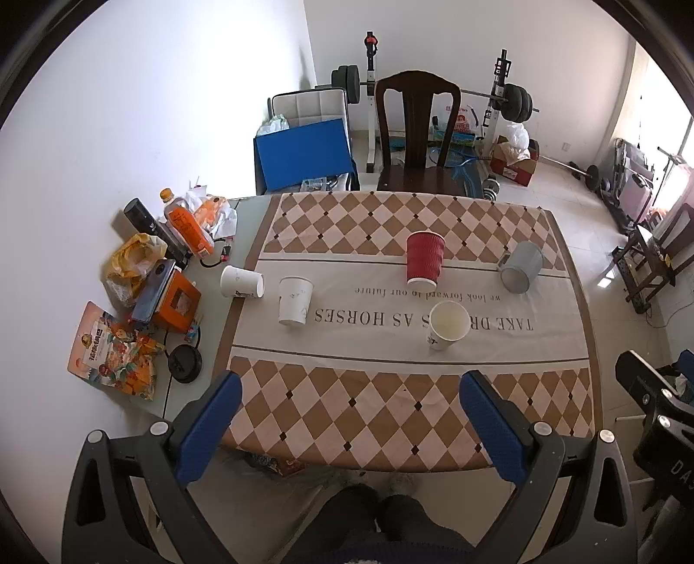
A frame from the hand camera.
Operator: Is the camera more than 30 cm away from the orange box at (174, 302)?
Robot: Yep.
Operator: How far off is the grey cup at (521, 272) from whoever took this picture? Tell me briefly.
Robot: About 48.3 cm from the camera.
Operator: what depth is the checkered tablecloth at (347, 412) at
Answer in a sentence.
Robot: That's 45.4 cm.
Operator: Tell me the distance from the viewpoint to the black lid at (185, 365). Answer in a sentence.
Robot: That's 49.6 cm.
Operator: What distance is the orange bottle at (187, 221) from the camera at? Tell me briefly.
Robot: Somewhere near 55.1 cm.
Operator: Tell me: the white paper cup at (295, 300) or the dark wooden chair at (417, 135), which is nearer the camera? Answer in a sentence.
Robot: That's the white paper cup.
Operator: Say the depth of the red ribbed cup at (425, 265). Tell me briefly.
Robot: Approximately 51.8 cm.
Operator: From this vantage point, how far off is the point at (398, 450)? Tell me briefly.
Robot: Depth: 41.0 cm.
